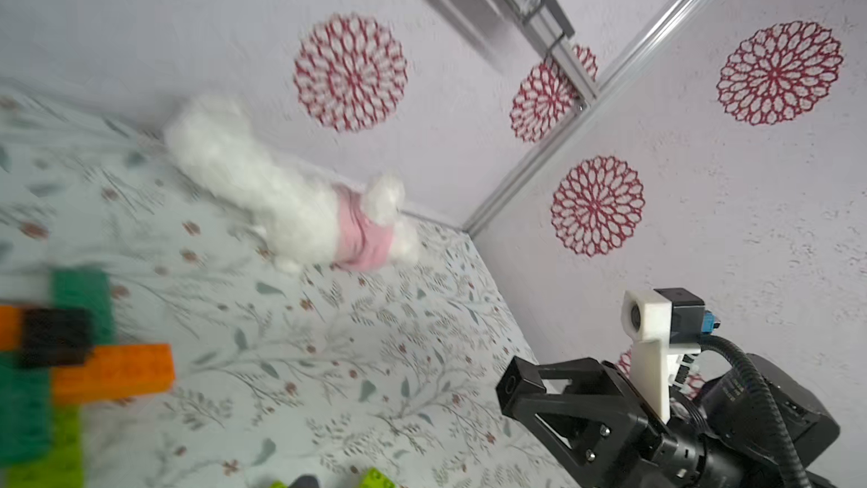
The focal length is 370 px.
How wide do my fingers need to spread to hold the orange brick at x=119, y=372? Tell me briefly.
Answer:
The breadth of the orange brick at x=119, y=372 is about 3.6cm.
